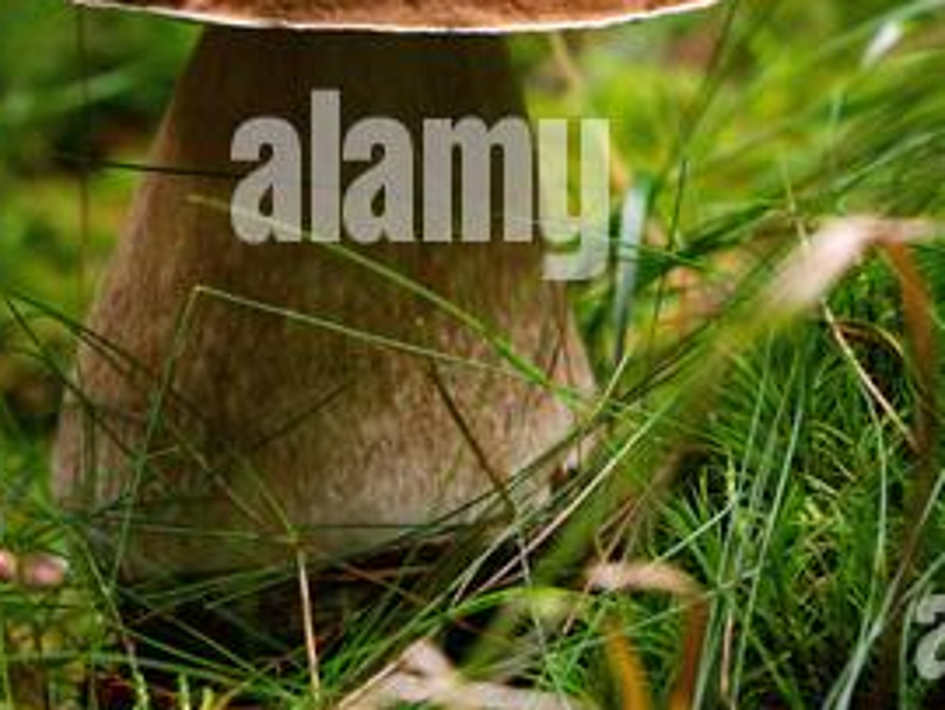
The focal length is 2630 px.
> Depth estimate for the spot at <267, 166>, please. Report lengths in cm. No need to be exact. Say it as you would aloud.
Forty-six centimetres
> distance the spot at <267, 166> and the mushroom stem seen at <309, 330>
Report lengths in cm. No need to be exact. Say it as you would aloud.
Three centimetres
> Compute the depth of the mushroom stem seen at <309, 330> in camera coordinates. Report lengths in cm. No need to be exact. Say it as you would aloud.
Forty-five centimetres
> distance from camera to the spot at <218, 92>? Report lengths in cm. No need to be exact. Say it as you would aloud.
Forty-six centimetres
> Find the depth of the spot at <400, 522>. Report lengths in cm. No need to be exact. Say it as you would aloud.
Forty-five centimetres
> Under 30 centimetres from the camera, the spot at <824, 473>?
Nope
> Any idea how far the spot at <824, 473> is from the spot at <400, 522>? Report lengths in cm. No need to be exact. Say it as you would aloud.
Eight centimetres
